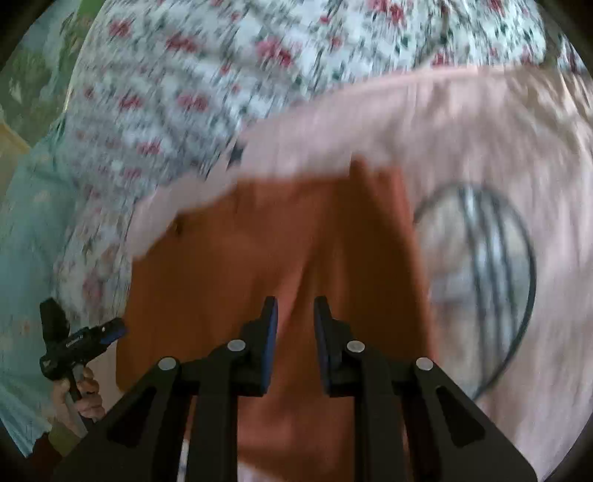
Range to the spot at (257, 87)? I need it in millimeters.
Roughly 263 mm.
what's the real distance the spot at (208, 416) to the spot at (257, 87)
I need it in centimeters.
Approximately 34.5 cm.
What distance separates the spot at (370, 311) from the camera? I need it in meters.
It's roughly 0.157 m from the lens.
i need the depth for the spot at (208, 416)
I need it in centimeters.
Approximately 4.5 cm.
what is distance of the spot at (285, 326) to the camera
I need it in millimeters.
Maybe 183 mm.
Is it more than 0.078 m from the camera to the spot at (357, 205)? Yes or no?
Yes.
